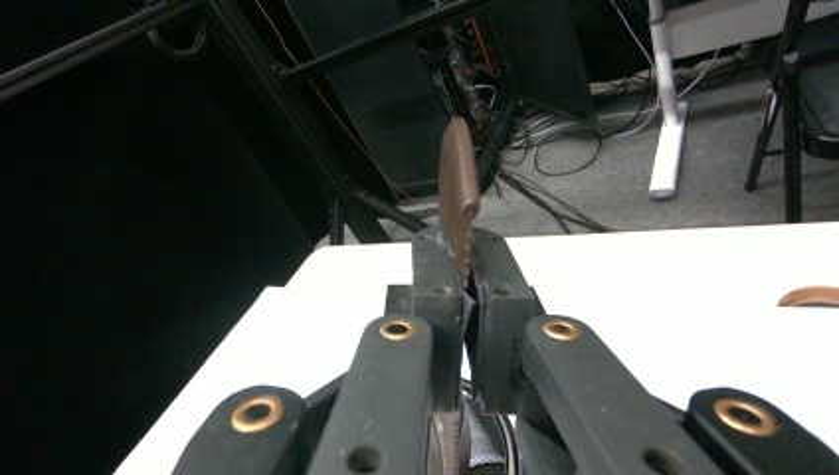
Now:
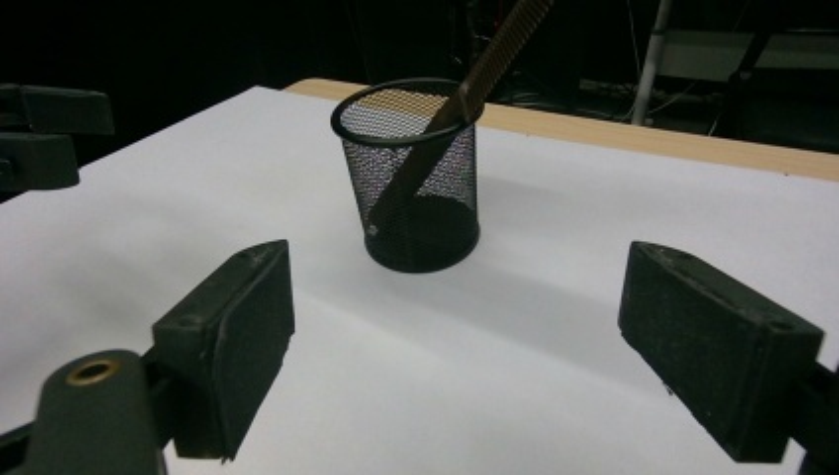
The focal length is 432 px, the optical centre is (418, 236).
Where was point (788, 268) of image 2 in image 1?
out of view
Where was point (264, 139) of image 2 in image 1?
[282, 379]
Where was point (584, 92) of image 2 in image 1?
[599, 96]
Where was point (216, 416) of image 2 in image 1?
on the gripper
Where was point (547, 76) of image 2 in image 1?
[554, 98]
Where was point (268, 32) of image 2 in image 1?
[275, 166]
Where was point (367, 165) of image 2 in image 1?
out of view
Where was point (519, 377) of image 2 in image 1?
out of view
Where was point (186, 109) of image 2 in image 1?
[224, 269]
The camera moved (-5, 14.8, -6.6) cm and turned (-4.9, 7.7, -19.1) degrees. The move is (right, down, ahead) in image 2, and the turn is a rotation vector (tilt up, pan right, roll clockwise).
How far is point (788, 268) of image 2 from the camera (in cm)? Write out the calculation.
Same point in image 1: out of view, so can't triangulate
Estimated depth ~ 25.4 cm
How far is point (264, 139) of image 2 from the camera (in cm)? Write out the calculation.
Same point in image 1: (282, 379)
Lens distortion: small
Corrected for the turn = (282, 379) rotated by (4.9, -7.7, 19.1) degrees = (184, 283)
Shift in y = 283 - 139 = 144 px
Pixels from centre = 283 - 236 = 47 px
Depth = (focal length * move down - pixels from centre * move ahead) / shift = (432 * 14.8 - 47 * (-6.6)) / 144 = (6393.6 - (-310.2)) / 144 = 6703.8 / 144 = 46.6 cm
